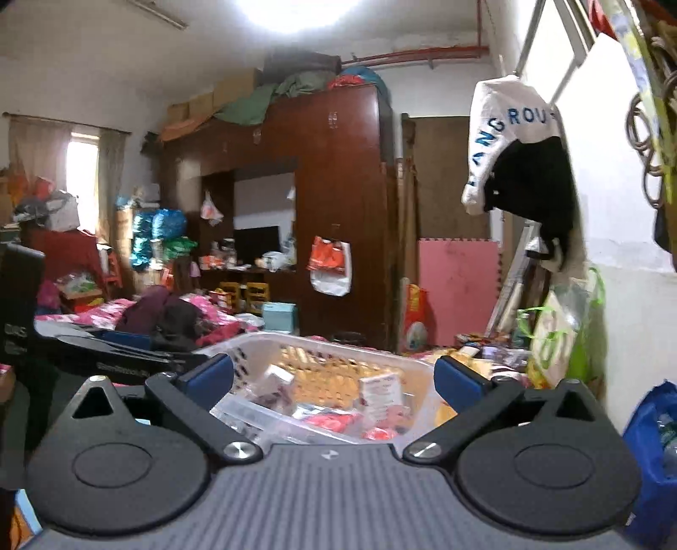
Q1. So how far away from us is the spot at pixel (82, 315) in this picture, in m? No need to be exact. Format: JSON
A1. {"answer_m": 1.4}

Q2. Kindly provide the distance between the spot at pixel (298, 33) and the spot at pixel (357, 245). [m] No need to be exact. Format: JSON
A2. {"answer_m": 2.3}

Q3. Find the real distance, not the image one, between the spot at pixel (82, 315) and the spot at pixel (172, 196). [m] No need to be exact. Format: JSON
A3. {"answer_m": 2.3}

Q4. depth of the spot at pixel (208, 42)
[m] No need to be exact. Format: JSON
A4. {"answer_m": 2.4}

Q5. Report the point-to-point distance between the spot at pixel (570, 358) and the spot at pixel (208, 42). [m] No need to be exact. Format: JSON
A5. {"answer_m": 3.8}

